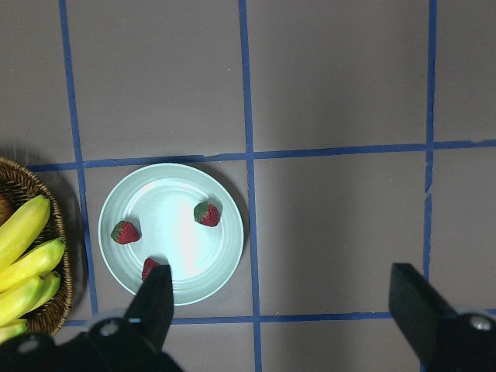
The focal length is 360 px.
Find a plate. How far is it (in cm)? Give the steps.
Location: (157, 197)
Edges: (100, 214), (241, 251)
Size in pixels = sqrt((241 - 100)^2 + (251 - 214)^2) = 146 px
True size: about 19.8 cm
Depth = focal length * true size / size in pixels = 360 * 19.8 / 146 = 48.8 cm
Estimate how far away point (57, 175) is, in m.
0.512
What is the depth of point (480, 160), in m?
0.481
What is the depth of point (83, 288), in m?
0.533
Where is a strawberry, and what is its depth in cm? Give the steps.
Location: (125, 232)
Edges: (116, 225), (132, 241)
Size in pixels = sqrt((132 - 116)^2 + (241 - 225)^2) = 23 px
True size: about 3.1 cm
Depth = focal length * true size / size in pixels = 360 * 3.1 / 23 = 48.5 cm
